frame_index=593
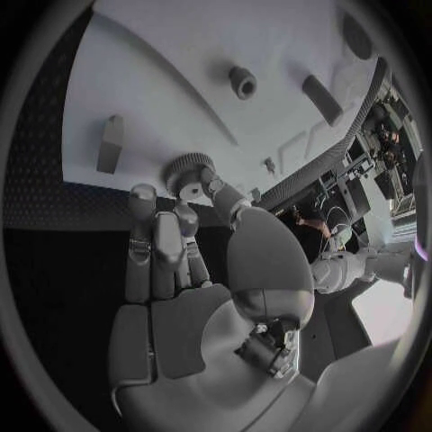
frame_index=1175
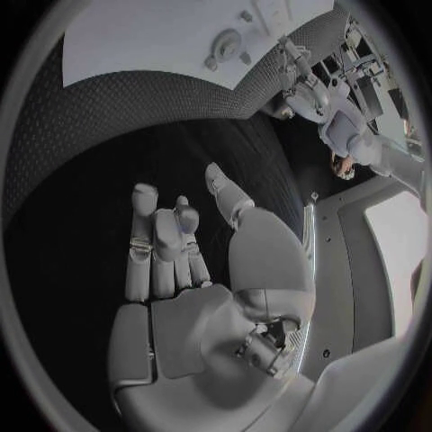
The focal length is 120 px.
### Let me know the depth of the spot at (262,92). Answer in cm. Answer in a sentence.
Along the camera's viewing axis, the spot at (262,92) is 42.8 cm out.

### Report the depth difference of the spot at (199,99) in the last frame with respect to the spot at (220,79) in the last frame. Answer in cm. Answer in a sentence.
The offset in depth of the spot at (199,99) in the last frame relative to the spot at (220,79) in the last frame is 3.6 cm.

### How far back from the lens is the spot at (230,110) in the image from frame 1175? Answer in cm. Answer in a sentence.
The scene depth at the spot at (230,110) in the image from frame 1175 is 44.5 cm.

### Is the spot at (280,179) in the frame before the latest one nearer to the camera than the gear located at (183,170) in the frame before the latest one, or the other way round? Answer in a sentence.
Looking at the gear located at (183,170) in the frame before the latest one and the spot at (280,179) in the frame before the latest one, the camera sits closer to the gear located at (183,170) in the frame before the latest one.

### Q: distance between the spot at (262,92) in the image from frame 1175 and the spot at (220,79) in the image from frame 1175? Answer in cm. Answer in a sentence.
The direct distance between the spot at (262,92) in the image from frame 1175 and the spot at (220,79) in the image from frame 1175 works out to 34.2 cm.

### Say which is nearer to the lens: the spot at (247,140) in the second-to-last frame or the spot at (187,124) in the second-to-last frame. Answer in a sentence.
Out of the spot at (247,140) in the second-to-last frame and the spot at (187,124) in the second-to-last frame, closest to the camera is the spot at (187,124) in the second-to-last frame.

